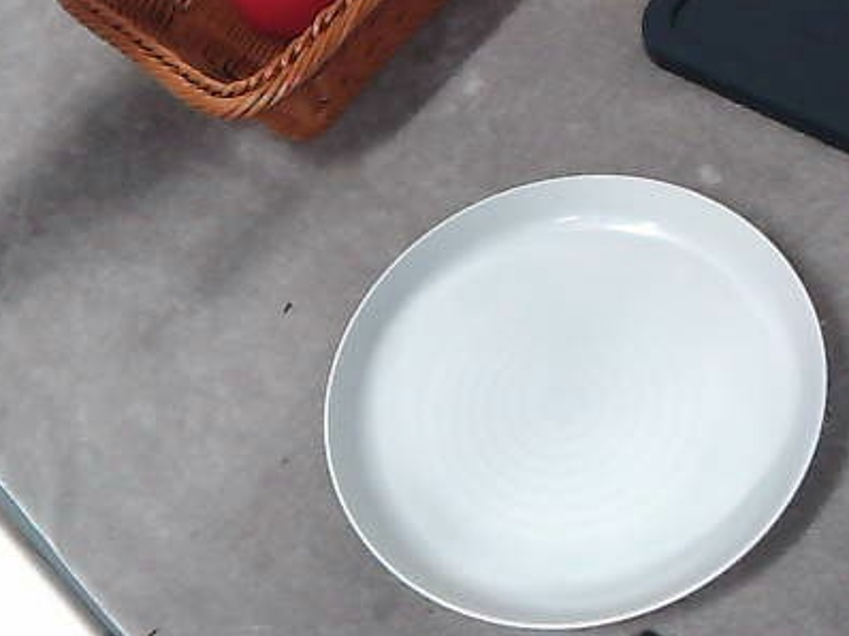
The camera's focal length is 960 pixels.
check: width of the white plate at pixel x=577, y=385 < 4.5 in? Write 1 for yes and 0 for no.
0
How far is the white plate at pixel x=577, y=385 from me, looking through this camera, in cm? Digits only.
37.2
